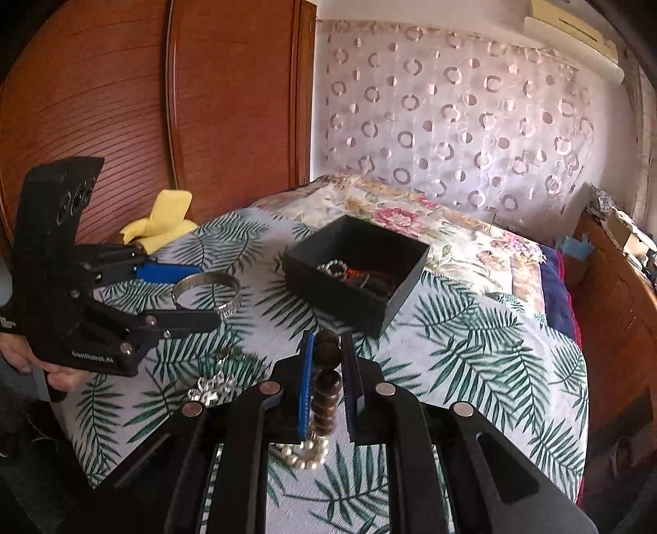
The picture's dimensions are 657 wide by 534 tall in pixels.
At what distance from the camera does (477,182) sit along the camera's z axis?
1639 mm

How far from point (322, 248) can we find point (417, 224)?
924 millimetres

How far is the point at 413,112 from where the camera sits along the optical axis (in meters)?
1.602

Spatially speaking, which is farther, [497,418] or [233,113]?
[233,113]

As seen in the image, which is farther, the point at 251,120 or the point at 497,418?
the point at 251,120

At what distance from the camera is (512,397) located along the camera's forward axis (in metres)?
0.188

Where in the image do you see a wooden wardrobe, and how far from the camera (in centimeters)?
(164, 103), 60.1 centimeters

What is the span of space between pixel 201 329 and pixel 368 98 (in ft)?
7.265

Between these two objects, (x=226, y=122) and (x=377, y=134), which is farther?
(x=377, y=134)

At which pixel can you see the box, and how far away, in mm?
(349, 300), 245 mm

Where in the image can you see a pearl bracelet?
(306,454)

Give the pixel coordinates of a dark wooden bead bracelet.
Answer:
[327, 390]

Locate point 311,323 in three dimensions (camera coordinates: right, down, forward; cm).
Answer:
(-1.7, 5.0, 27.0)

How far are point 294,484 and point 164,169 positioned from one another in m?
1.011

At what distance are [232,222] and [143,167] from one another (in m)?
0.588

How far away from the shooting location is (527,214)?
1.505m

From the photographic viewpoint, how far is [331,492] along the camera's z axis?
136 mm

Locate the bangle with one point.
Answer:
(207, 286)

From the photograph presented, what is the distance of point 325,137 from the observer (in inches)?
82.87

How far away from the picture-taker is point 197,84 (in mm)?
650

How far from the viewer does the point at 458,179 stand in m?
1.723

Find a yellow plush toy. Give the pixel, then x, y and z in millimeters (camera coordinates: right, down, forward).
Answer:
[162,222], at (-452, -150, 578)

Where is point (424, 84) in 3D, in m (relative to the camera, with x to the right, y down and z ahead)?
(0.745, -1.477, 1.410)
